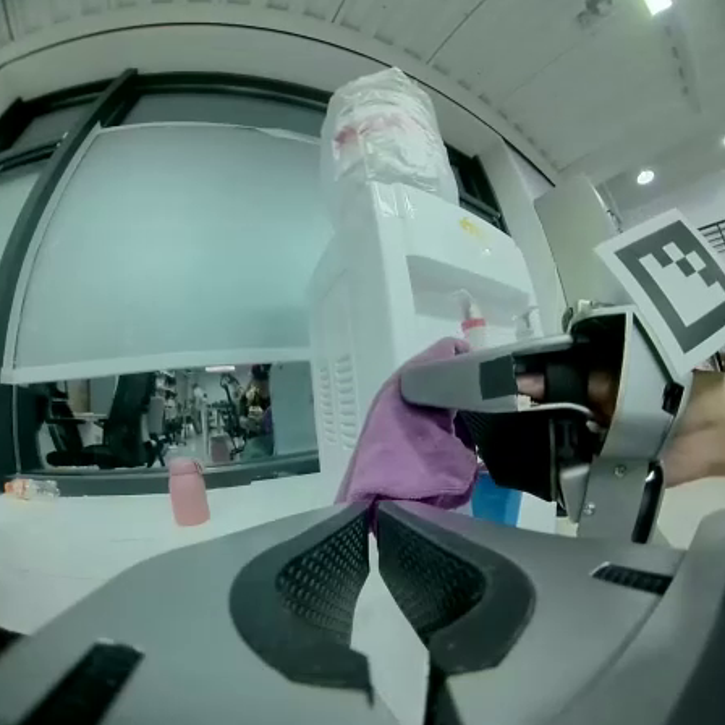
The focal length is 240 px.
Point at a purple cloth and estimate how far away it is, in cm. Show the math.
Pixel: (410, 455)
Endpoints: (362, 432), (475, 475)
Span in pixels = √((475 − 362)² + (475 − 432)²) = 121 px
Real span ≈ 7.0 cm
Depth = focal length × real span / span in pixels = 240 × 7.0 / 121 = 13.9 cm
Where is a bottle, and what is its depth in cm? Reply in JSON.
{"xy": [188, 489], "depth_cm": 39.6}
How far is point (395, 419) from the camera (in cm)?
14.6
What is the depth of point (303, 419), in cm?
93.2
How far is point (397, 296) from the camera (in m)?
0.205
